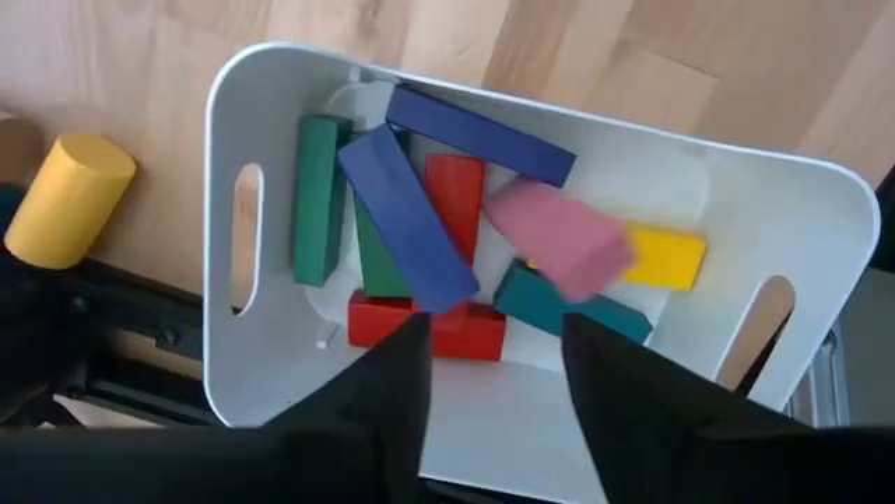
If this photo is mirrored horizontally, which side of the green block at pixel <325, 130> will the pink block at pixel <551, 221> be on, right or left? Answer in JSON.

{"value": "left"}

If a gradient fades the image to black at its top edge, which of the green block at pixel <325, 130> or the dark blue bar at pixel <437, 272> would be dimmed more? Answer in JSON.

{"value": "the green block"}

If a wiper moved leftward across the whole photo, which would it pass later, the pink block at pixel <551, 221> or the green block at pixel <325, 130>? Answer in JSON.

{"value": "the green block"}

